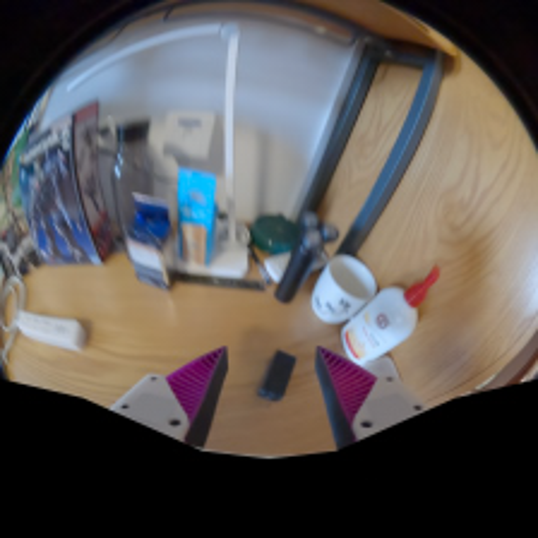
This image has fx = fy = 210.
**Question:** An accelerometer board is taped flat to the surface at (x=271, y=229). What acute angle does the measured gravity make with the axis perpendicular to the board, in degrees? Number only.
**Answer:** 2

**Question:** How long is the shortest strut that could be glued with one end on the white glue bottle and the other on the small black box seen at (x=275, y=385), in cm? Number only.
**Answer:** 11.0

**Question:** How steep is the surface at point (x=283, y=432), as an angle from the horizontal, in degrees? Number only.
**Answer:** 0

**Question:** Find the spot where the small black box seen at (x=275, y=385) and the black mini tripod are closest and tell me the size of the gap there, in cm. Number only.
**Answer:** 10.5

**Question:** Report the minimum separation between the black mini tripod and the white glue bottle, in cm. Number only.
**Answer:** 9.2

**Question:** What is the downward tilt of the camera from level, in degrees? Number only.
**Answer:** 45

